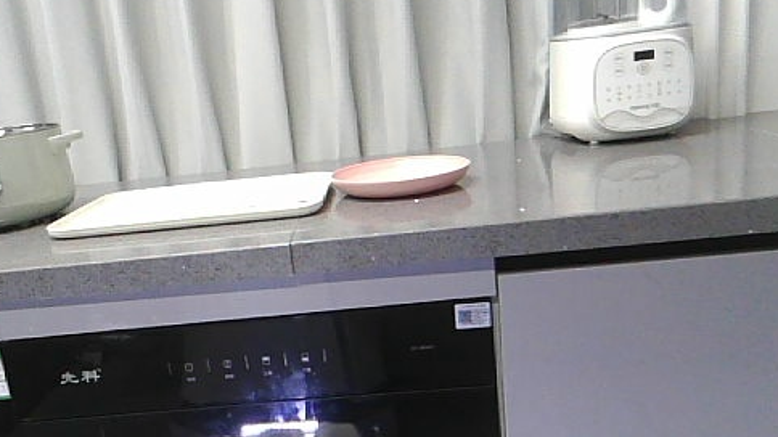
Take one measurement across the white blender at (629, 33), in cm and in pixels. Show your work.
True size ≈ 23.6 cm
Edge pixels: (552, 33), (690, 33)
Size in the image = 690 - 552 = 138 px
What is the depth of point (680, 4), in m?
1.224
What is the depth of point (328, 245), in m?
0.891
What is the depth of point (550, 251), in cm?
87.7
